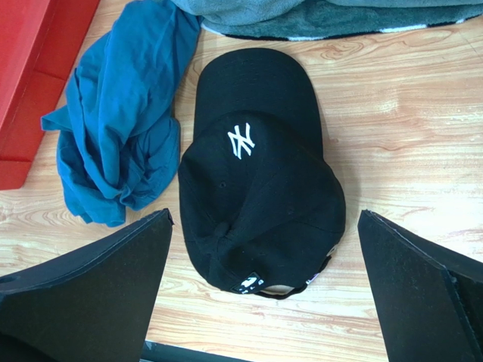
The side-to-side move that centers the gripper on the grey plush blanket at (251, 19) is 15 millimeters to the left.
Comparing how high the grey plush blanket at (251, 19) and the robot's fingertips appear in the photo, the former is higher.
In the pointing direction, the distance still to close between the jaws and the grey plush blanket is 285 millimeters.
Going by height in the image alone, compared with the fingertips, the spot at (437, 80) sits higher.
